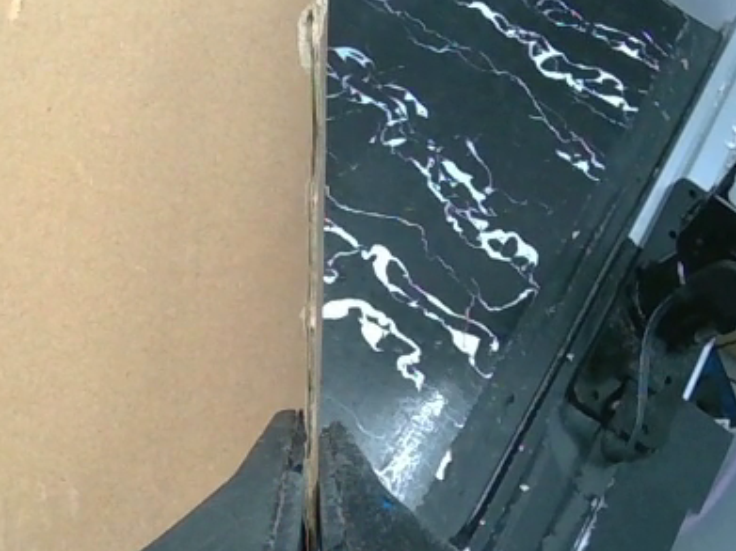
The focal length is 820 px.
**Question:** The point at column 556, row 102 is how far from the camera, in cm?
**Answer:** 61 centimeters

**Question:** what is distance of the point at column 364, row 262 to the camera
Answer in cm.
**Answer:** 52 centimeters

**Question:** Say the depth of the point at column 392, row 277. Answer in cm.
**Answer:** 53 centimeters

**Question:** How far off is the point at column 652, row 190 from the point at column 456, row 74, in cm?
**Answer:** 17 centimeters

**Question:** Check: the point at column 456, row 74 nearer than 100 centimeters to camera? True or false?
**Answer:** true

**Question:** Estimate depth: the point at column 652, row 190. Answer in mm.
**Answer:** 613 millimeters

